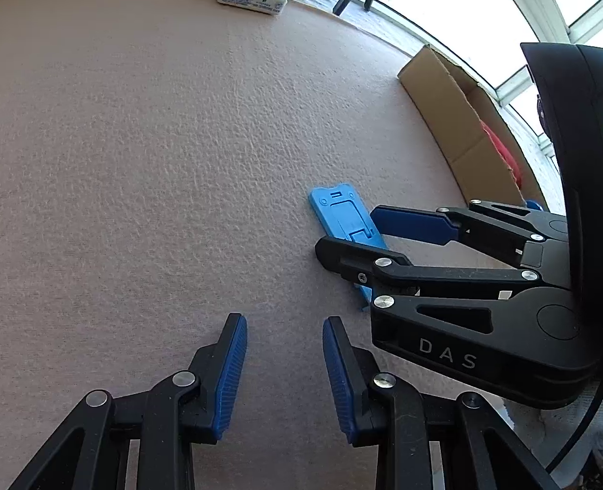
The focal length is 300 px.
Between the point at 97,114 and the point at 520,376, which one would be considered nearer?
the point at 520,376

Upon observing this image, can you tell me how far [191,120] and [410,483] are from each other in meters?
0.18

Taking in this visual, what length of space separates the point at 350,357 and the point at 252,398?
0.175 ft

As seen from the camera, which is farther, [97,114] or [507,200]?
[507,200]

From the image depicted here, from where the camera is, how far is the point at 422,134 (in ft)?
0.95

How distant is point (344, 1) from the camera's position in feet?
1.12

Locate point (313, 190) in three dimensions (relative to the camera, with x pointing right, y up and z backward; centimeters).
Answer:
(0.7, 3.1, -16.9)

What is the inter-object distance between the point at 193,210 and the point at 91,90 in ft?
0.34

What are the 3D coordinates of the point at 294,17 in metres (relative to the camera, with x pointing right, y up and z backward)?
(-0.004, 0.268, -0.275)

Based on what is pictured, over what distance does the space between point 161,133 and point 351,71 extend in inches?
8.81

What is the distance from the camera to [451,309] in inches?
3.79

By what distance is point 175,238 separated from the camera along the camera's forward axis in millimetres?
122

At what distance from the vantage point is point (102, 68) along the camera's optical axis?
13.1cm

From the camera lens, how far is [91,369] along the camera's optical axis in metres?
0.08

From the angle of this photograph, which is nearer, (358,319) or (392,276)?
(392,276)

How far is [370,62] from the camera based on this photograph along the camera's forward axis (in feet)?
1.02

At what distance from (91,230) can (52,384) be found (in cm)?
6.7

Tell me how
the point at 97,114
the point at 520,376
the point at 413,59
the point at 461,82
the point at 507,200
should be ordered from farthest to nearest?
the point at 461,82 → the point at 413,59 → the point at 507,200 → the point at 97,114 → the point at 520,376

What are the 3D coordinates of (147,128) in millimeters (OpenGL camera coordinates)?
(-81, 62, -134)

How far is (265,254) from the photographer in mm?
141

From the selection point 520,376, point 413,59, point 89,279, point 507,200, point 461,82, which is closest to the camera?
point 520,376

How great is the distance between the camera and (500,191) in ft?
0.84

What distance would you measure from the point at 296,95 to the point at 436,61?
8.47 inches
